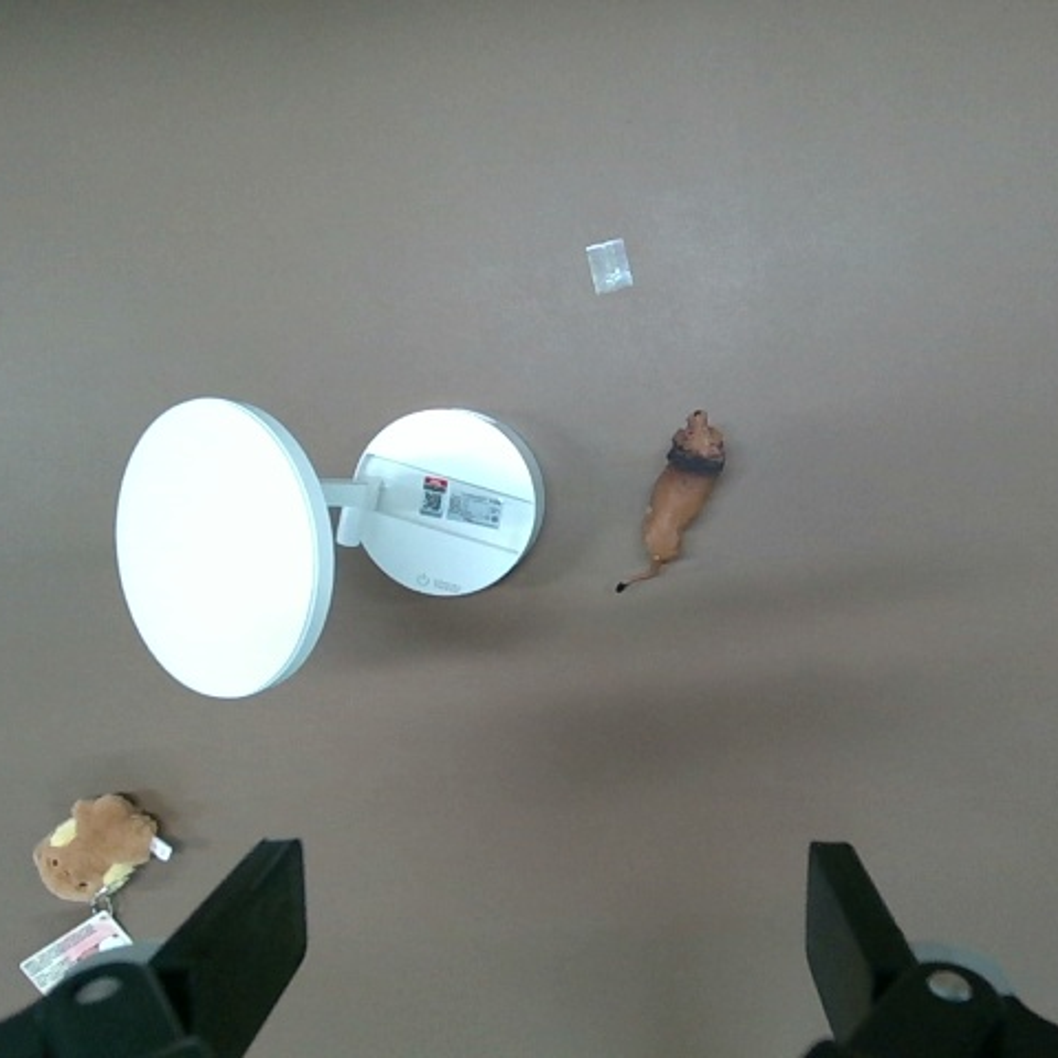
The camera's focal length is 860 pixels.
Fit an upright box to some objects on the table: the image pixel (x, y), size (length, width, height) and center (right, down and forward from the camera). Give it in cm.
1. white round lamp: [225, 530], [14.5, 11.5, 25.1], [-8.3, -0.5, 45.5] cm
2. brown animal figurine: [695, 459], [12.1, 3.1, 6.5], [8.8, -1.1, 51.8] cm

